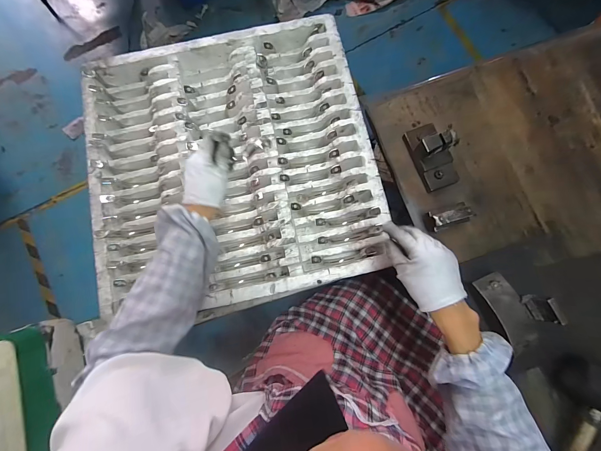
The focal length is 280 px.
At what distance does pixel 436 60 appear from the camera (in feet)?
4.643

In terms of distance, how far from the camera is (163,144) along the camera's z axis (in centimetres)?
55.2

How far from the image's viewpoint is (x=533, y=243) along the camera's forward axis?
541 millimetres

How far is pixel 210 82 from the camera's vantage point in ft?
1.971

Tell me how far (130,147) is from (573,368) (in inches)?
36.26

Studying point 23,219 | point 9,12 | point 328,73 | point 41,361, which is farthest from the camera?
point 9,12

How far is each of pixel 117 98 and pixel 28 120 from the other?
4.359ft

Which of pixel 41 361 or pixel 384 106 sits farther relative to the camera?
pixel 384 106

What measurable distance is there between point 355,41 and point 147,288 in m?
1.524

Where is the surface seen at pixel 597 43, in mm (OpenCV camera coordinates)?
(603, -370, 569)

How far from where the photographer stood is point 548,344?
0.541 m

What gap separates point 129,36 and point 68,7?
0.365m

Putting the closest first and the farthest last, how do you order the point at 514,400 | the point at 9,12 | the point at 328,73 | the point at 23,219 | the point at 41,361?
the point at 514,400, the point at 41,361, the point at 328,73, the point at 23,219, the point at 9,12

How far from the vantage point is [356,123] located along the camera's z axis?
1.797 feet

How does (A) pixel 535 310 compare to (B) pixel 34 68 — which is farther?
(B) pixel 34 68

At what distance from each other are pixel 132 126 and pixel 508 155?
79.0 centimetres

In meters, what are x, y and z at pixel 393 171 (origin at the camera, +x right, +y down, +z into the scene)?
(0.193, -0.113, 0.581)

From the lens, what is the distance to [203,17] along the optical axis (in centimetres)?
147.4

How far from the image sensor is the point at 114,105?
0.607 meters

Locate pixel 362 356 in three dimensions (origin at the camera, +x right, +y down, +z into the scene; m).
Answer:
(0.116, 0.246, 0.527)

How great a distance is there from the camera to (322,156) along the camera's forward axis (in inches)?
22.54

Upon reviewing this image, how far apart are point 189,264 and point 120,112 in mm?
434

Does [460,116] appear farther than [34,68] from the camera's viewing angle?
No
